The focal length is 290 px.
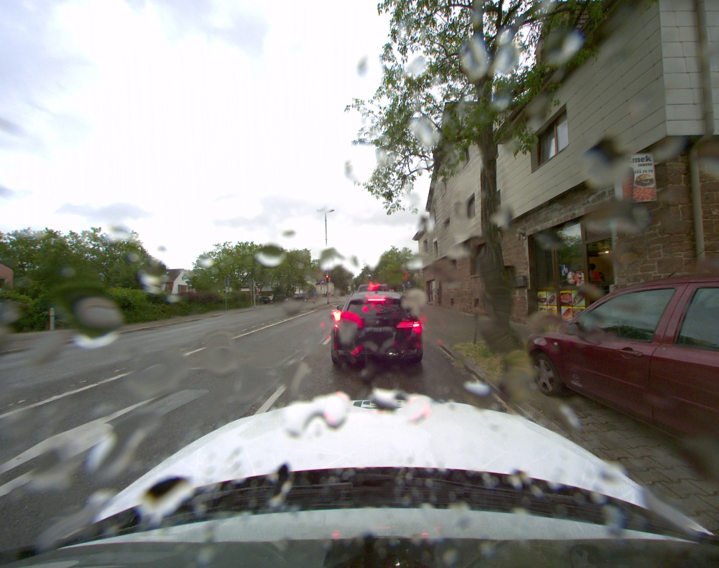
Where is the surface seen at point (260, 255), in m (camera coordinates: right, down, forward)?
(-18.44, -5.24, 56.13)

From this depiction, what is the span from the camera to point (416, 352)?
5331mm

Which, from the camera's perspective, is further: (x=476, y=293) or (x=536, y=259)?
(x=476, y=293)

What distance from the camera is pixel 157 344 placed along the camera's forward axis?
30.8ft

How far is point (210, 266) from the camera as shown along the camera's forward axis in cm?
5301

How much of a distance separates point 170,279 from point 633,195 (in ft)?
247

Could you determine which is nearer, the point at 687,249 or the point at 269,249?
the point at 687,249

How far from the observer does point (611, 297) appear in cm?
278

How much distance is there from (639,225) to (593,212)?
1442 mm

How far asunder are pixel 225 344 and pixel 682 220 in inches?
426

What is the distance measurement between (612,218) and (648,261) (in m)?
1.25

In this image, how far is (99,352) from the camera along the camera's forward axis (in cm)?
873

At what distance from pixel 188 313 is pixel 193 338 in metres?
15.5

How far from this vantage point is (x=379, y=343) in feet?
17.4

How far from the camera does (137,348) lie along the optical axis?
8878 mm

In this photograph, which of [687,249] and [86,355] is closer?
[687,249]

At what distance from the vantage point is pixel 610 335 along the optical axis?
270cm

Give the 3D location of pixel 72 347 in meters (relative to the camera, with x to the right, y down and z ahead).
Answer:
(-9.76, 2.16, 10.43)

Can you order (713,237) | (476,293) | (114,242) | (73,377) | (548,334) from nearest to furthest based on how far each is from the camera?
(548,334)
(713,237)
(73,377)
(476,293)
(114,242)

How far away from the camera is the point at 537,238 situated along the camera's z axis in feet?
30.7

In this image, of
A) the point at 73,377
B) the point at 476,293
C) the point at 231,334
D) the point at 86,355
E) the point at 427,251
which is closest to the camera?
the point at 73,377

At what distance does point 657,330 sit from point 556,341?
1260 mm

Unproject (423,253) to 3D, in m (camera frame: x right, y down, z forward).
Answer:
(5.64, -2.58, 25.10)
